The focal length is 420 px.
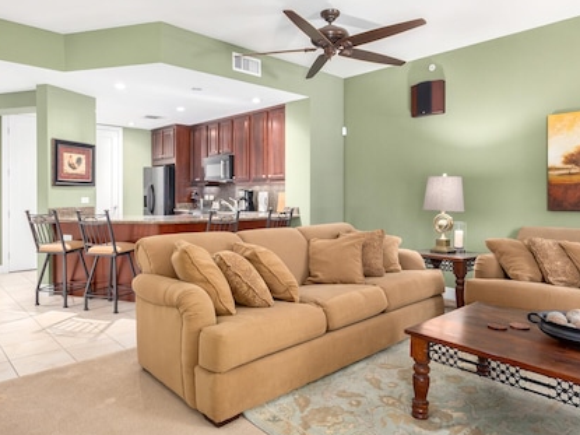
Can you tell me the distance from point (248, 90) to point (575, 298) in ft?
12.9

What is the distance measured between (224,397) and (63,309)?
3034 mm

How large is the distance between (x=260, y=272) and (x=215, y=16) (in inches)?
99.2

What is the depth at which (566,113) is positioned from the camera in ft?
13.3

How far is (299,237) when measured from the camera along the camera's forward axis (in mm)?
3653

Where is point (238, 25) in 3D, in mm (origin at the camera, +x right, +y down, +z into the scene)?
(-519, -1913, 4109)

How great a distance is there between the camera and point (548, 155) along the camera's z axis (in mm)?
4176

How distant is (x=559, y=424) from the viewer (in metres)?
2.29

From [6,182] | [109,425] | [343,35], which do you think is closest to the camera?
[109,425]

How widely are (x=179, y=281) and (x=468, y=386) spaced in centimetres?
187

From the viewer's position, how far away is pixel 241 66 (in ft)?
15.7

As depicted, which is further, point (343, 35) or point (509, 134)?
point (509, 134)

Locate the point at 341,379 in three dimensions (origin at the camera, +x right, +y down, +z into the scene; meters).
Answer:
(0.32, 1.02, 2.78)

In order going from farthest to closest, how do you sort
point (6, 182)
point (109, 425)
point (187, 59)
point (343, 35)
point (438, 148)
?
point (6, 182) > point (438, 148) > point (187, 59) > point (343, 35) > point (109, 425)

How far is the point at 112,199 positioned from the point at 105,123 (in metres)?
1.43

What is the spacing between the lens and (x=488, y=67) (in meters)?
4.56

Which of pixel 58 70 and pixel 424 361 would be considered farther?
pixel 58 70

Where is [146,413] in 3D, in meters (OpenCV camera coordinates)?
(-0.79, 1.06, 2.36)

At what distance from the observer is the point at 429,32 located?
14.1ft

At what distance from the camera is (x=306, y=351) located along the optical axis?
2610 millimetres

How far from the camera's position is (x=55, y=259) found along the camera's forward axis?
16.7ft

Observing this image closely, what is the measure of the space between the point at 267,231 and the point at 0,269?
5149 millimetres
